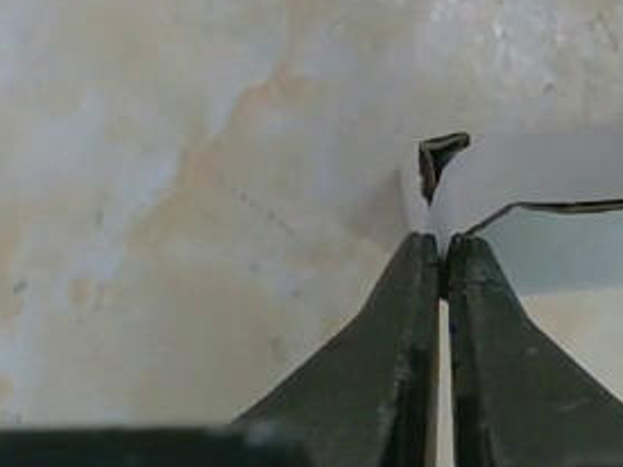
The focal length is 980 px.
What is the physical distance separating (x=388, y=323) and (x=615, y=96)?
145mm

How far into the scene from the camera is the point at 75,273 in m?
0.23

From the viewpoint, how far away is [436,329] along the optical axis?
0.12 meters

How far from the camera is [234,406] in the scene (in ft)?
0.75

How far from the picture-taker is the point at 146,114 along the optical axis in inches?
8.98

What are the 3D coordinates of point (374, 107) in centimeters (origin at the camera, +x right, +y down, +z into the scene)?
(1.5, -3.0, 22.9)

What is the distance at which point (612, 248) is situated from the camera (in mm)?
140

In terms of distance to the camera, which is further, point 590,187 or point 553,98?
point 553,98

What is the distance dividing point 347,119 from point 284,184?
21mm

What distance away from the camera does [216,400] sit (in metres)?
0.23

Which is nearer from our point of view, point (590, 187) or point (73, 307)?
point (590, 187)

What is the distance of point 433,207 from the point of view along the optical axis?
0.479ft

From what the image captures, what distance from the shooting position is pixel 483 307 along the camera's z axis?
0.369ft

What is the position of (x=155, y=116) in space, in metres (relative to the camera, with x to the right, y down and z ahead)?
(-0.035, -0.027, 0.228)

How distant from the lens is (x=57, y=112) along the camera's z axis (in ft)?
0.75

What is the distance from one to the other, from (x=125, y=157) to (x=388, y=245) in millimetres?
63

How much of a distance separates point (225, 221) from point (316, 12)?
0.173ft

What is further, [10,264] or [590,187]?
[10,264]

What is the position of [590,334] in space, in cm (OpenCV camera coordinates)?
(6.6, 2.4, 23.0)

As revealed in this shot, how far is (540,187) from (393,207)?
0.301 ft

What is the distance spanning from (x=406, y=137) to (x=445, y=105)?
0.01 m
